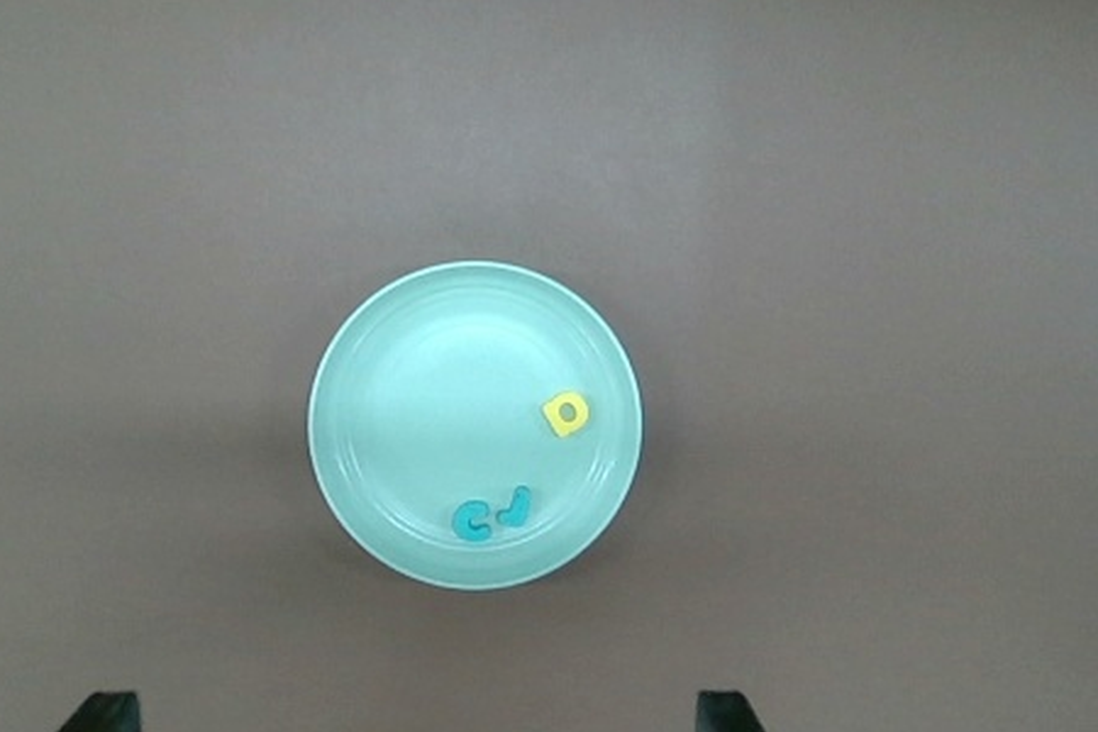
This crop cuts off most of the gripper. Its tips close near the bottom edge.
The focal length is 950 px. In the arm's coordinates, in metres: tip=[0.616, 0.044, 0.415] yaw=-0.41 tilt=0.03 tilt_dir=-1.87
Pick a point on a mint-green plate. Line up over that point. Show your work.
Mint-green plate: pixel (437, 379)
Where the gripper would land: (462, 372)
Gap right in the image: about -0.016 m
Gap up in the image: about -0.004 m
Image right, in the arm's axes = (cos(yaw), sin(yaw)) = (cos(-0.41), sin(-0.41)) = (0.917, -0.399)
Image up, in the arm's axes = (-sin(yaw), cos(yaw)) = (0.399, 0.917)
Move = gap right * image right + gap up * image up = -0.016 * (0.917, -0.399) + (-0.004) * (0.399, 0.917) = (-0.016, 0.003) m
Goal = tip + move = (0.616, 0.044) + (-0.016, 0.003) = (0.600, 0.047) m
Distance to move = sqrt((-0.016)^2 + 0.003^2) = 0.016 m
Lined up before the move (within 0.02 m)? 0.016 < 0.02, so yes
